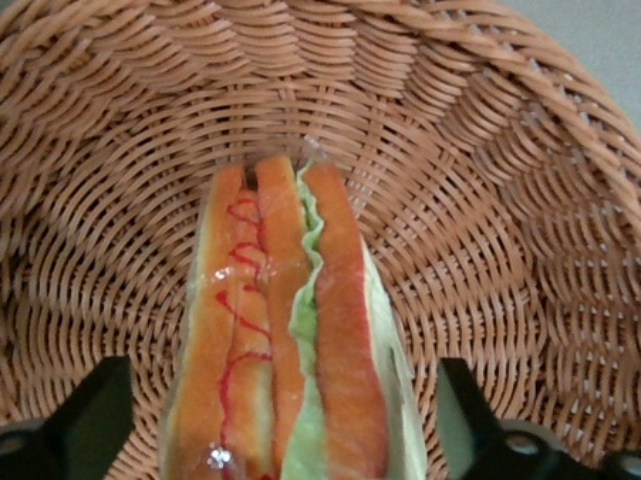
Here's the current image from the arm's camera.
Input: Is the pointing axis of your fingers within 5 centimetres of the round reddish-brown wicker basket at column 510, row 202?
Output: no
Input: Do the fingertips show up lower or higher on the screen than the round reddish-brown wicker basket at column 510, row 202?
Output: lower
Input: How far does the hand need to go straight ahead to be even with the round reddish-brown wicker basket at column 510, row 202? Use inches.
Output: 2 inches
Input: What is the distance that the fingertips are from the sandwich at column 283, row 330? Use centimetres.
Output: 4 centimetres
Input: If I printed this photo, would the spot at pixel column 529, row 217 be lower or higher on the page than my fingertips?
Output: higher
